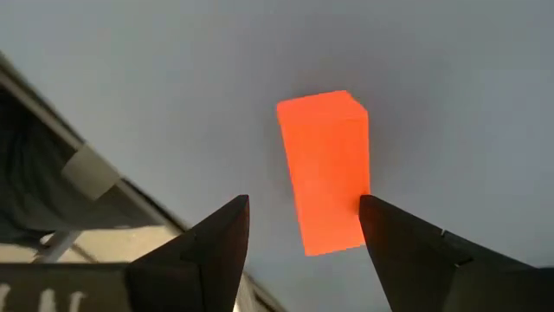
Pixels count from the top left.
Prompt: What three-part shift, in the hand's frame, reaches the orange-red block at column 326, row 169? Reply in plain English.
Response: Head 0.7 cm right, 1.6 cm up and 0.1 cm back.

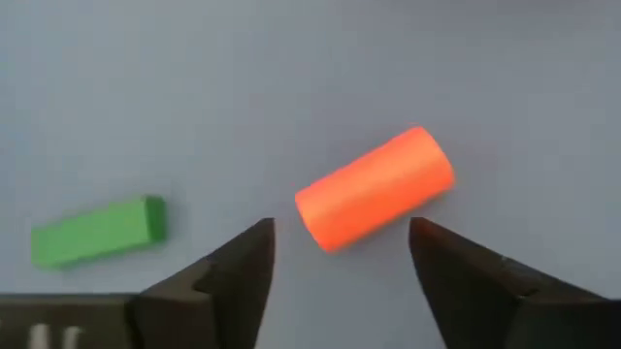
Prompt: What three-part shift, in the hand's frame, reaches the red-orange cylinder block at column 375, row 189? Reply in plain English.
Response: Head 1.5 cm right, 0.6 cm up and 2.2 cm forward.

